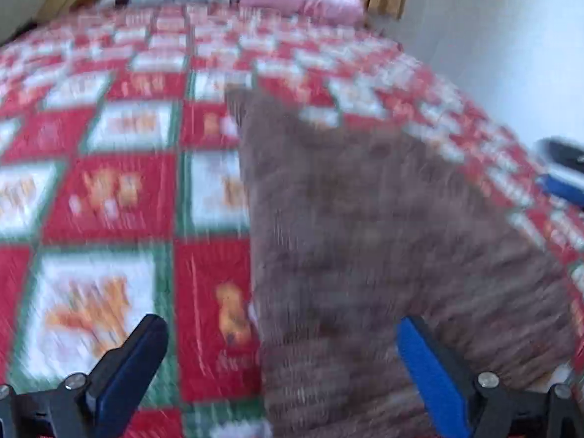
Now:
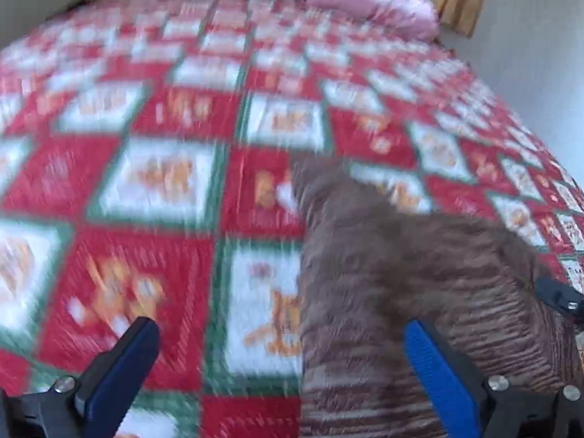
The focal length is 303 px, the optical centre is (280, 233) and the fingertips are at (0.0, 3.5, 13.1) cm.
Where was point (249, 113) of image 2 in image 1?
[194, 85]
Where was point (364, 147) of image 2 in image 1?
[291, 101]
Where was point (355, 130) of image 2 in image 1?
[283, 91]
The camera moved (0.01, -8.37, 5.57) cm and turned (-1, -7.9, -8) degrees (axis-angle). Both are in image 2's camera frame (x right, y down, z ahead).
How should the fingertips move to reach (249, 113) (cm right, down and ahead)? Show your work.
In image 1: (194, 85)
Lens distortion: too large to triangulate
Depth by eye ~ 29.2 cm
Right of the camera ~ -3.2 cm
Down from the camera ~ -12.3 cm
From the fingertips = (right, down, depth) - fingertips = (-3.2, -12.3, 29.2) - (0.0, 3.5, 13.1) = (-3.2, -15.8, 16.1) cm
Between the fingers? no
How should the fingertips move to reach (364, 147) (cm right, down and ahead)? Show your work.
In image 1: (291, 101)
Lens distortion: too large to triangulate
Depth by eye ~ 29.3 cm
Right of the camera ~ 8.6 cm
Down from the camera ~ -8.9 cm
From the fingertips = (right, down, depth) - fingertips = (8.6, -8.9, 29.3) - (0.0, 3.5, 13.1) = (8.6, -12.4, 16.2) cm
Between the fingers? no
